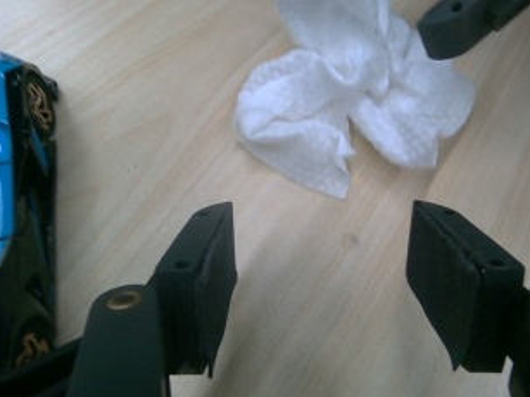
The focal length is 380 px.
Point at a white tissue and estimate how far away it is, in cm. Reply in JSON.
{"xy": [358, 75], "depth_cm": 14.8}
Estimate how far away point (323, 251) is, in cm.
13.4
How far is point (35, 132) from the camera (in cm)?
12.9
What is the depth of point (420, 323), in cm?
12.6
